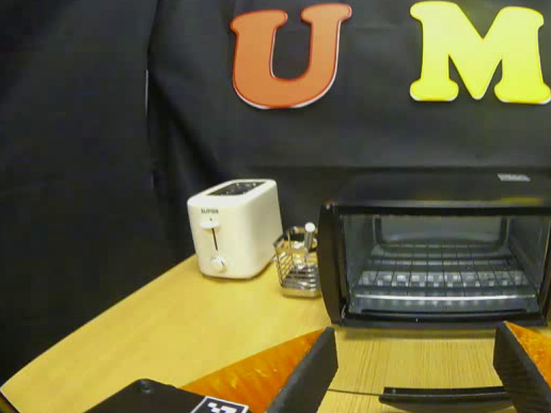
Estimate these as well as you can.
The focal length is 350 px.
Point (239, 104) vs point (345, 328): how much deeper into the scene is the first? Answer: 14.9 inches farther.
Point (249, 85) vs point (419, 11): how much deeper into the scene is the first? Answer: 6.9 inches farther.
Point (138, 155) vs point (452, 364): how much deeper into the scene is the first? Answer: 21.0 inches farther.
